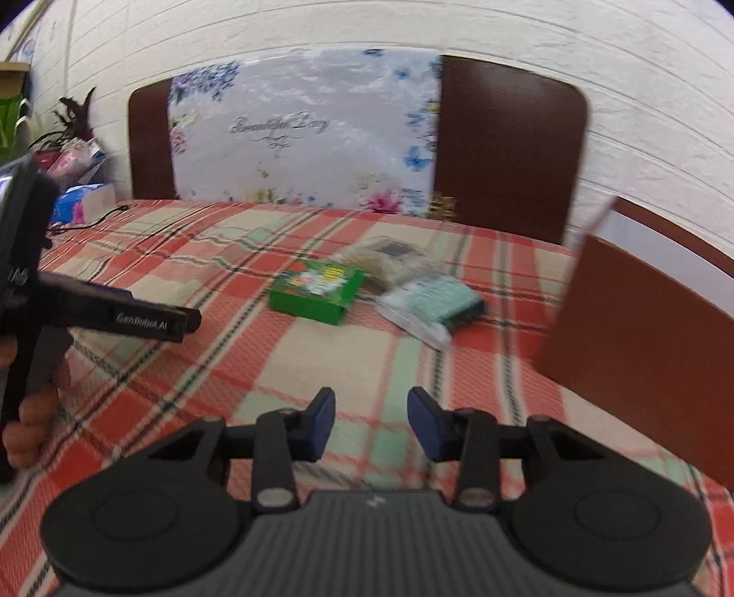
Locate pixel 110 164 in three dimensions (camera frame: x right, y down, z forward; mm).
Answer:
(-609, -351, 548)

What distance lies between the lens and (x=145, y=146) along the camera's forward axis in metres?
0.494

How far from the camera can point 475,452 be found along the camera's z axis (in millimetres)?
72

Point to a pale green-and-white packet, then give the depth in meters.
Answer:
[431,303], 0.232 meters

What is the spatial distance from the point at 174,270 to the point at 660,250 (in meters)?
0.475

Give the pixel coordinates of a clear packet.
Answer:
(390, 255)

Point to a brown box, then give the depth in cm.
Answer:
(642, 331), 14.5 cm

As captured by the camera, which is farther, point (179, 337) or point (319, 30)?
point (319, 30)

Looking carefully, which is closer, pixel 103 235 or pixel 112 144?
pixel 103 235

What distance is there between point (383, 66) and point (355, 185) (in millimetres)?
176

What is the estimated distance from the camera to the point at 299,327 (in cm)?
23.9

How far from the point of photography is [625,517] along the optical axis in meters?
0.041

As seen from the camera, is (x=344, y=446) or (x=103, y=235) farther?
(x=103, y=235)

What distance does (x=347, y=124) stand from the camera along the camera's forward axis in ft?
1.339

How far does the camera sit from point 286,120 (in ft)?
1.382

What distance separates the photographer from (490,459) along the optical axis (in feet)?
0.227

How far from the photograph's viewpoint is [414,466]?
6.04 inches

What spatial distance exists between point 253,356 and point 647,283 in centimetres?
23.5

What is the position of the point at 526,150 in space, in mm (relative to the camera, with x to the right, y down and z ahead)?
(192, -214, 369)

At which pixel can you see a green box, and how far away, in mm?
(317, 290), 249 mm

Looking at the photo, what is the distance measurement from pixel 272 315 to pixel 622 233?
324 mm
